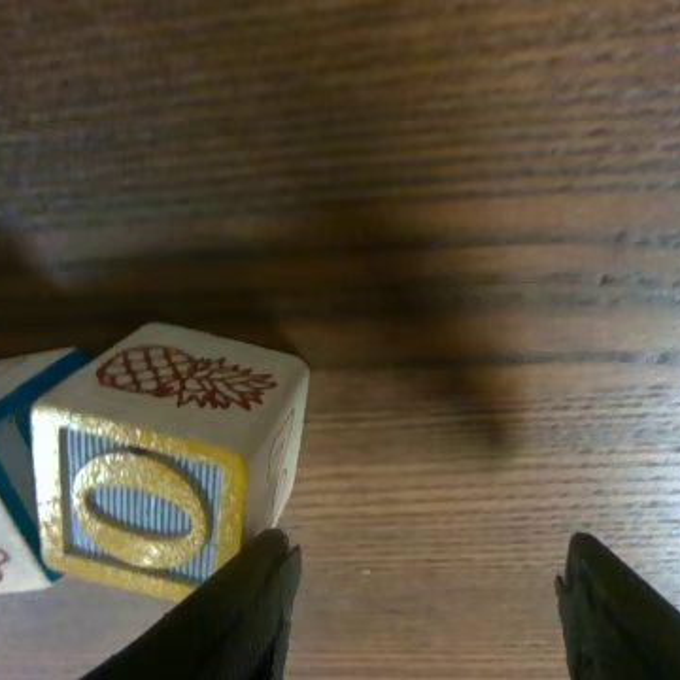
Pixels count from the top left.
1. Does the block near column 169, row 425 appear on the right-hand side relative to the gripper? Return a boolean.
false
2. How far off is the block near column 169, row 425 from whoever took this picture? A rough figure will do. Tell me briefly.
Maybe 3 in.
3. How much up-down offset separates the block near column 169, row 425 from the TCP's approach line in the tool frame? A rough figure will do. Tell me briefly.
1 in up in the wrist view.
